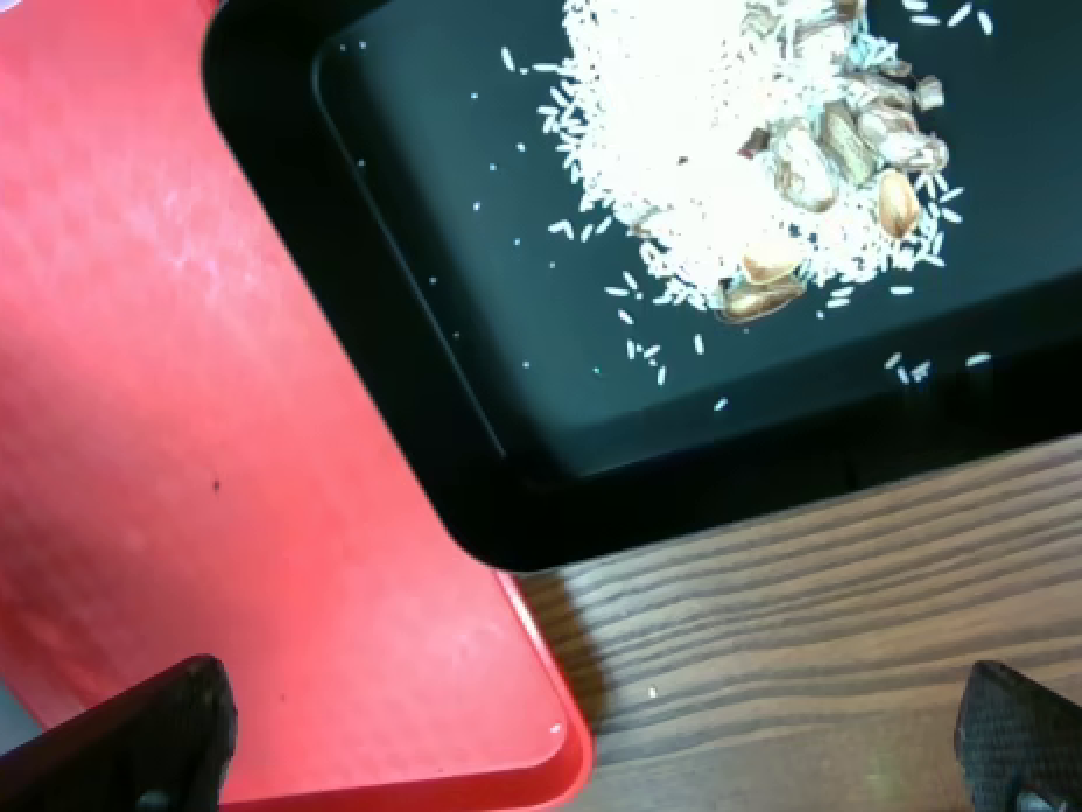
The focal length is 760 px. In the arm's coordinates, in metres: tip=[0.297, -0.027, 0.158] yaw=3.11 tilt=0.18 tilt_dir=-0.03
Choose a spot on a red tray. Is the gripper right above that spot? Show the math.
Red tray: at (164, 509)
Going straight down, the gripper lands at: (687, 316)
Error right in the picture ≈ -0.221 m
Error up in the picture ≈ -0.102 m
Picture right, in the arm's axes = (cos(yaw), sin(yaw)) = (cos(3.11), sin(3.11)) = (-1.000, 0.032)
Picture up, in the arm's axes = (-sin(yaw), cos(yaw)) = (-0.032, -1.000)
Move = error right * picture right + error up * picture up = -0.221 * (-1.000, 0.032) + (-0.102) * (-0.032, -1.000) = (0.224, 0.095) m
Goal = tip + move = (0.297, -0.027) + (0.224, 0.095) = (0.521, 0.068) m
Length of the move = sqrt(0.224^2 + 0.095^2) = 0.243 m
Lined up (within 0.02 m)? 0.243 >= 0.02, so no
